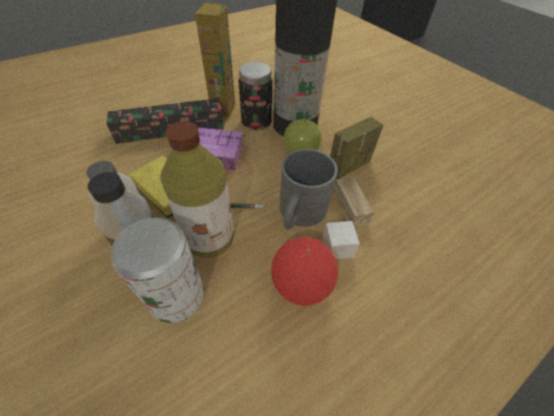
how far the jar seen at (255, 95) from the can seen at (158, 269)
36.3 centimetres
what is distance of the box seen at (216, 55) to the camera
51.1 centimetres
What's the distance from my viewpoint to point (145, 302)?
30.2 centimetres
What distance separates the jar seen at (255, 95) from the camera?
52.0 centimetres
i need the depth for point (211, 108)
54.7 centimetres
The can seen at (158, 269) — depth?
26.1 centimetres
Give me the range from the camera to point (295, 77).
47.7 centimetres
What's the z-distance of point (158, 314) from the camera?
32.5 centimetres
